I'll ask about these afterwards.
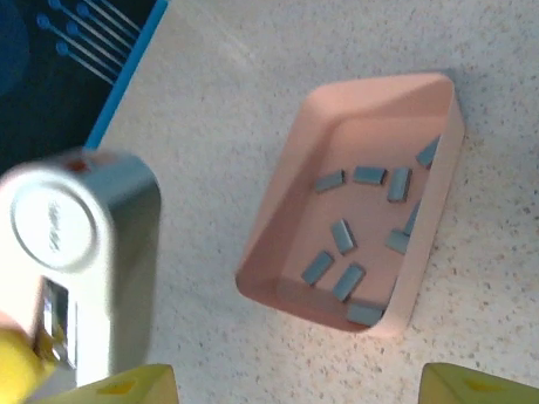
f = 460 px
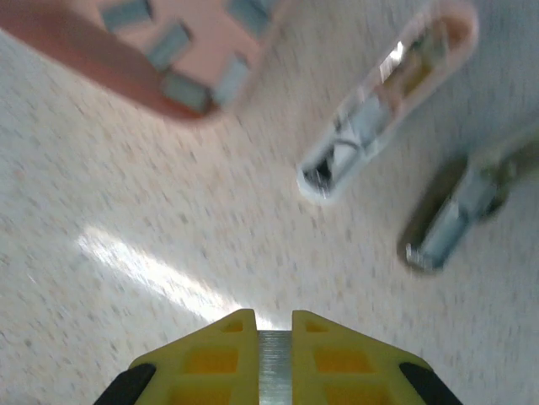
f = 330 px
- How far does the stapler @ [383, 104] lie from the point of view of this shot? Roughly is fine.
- The stapler @ [383, 104] has a depth from the camera of 160 mm.
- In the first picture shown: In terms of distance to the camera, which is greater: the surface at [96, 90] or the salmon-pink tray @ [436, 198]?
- Between the surface at [96, 90] and the salmon-pink tray @ [436, 198], the one lying at greater depth is the surface at [96, 90].
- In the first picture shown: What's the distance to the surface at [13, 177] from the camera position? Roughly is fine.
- The surface at [13, 177] appears at a camera distance of 101 mm.
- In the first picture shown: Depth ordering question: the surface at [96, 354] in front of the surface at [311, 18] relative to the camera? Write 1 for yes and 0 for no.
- 1
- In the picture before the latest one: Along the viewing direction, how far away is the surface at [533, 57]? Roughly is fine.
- Looking through the camera, the surface at [533, 57] is about 309 mm away.
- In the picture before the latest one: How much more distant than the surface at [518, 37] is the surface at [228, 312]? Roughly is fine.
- The surface at [228, 312] sits deeper in the scene than the surface at [518, 37], by 66 mm.
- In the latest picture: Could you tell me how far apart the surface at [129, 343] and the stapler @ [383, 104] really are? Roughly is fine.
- A straight line from the surface at [129, 343] to the stapler @ [383, 104] would be 207 mm long.
